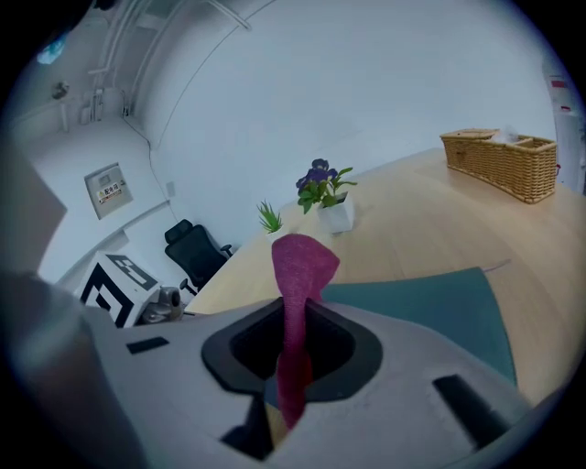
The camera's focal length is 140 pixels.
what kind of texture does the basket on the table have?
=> woven, like wicker
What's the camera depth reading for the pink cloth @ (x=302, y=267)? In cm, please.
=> 10.8
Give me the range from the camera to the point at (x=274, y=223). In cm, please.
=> 37.6
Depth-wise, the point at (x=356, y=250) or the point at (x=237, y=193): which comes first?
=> point at (x=356, y=250)
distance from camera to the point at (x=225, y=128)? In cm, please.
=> 86.6
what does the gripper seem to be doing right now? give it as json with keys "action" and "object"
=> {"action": "holding something up over the table", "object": "soft pinkish-purple item, maybe a cloth"}
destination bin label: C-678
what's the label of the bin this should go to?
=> C-678
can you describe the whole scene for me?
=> a wide fisheye view looks across a light wooden table in a white-walled room, with a gripper in the foreground holding something pinkish-purple. there are potted plants, a woven basket and a flat teal piece on the table. a black office chair sits off to the left, near a white block with a bold black pattern.
